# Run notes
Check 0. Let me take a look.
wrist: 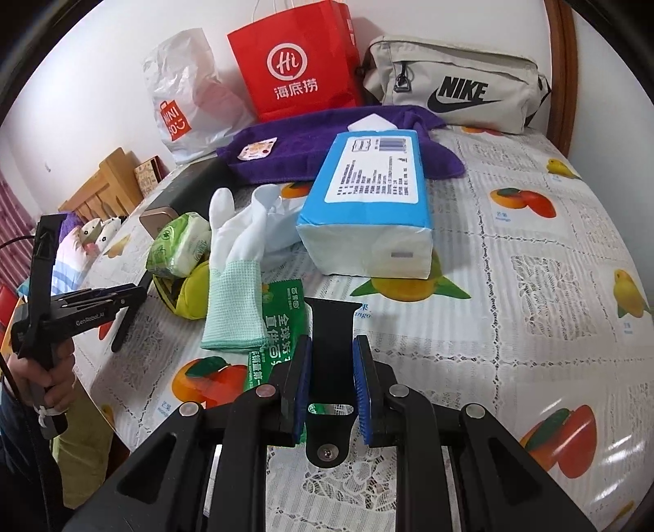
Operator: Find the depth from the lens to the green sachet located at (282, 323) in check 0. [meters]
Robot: 0.168 metres
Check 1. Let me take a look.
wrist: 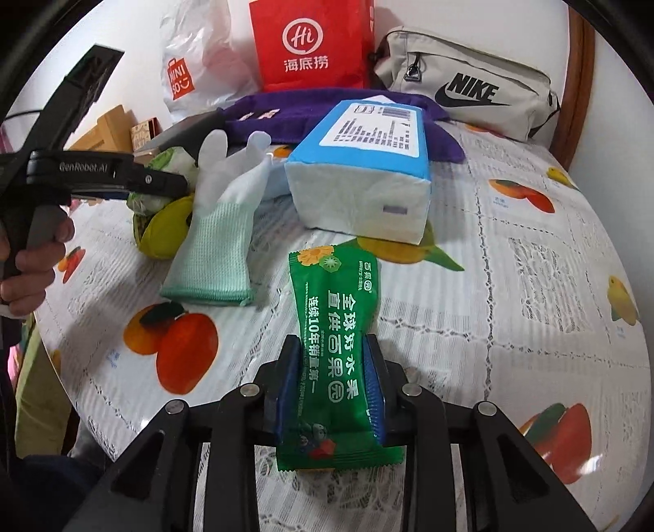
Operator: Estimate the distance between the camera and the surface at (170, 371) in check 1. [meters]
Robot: 0.116 metres
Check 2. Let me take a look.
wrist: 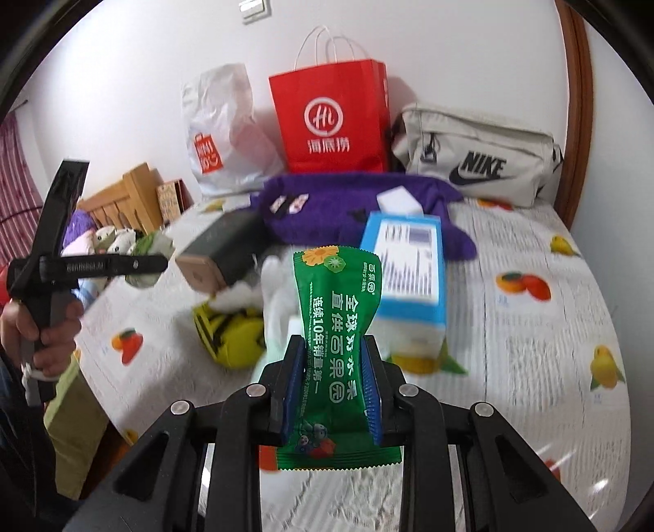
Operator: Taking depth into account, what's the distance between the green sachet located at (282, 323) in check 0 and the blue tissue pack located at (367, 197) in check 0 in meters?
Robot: 0.103 metres
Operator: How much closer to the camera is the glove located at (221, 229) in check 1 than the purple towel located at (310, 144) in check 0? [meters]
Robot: 0.230 metres
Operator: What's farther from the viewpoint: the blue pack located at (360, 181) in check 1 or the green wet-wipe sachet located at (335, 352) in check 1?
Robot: the blue pack
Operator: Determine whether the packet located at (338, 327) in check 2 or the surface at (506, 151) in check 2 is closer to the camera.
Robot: the packet located at (338, 327) in check 2
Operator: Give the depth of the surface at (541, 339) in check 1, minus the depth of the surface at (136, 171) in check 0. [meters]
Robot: -0.616 metres
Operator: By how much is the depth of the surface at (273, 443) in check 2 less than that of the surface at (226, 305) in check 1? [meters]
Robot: 0.081 metres
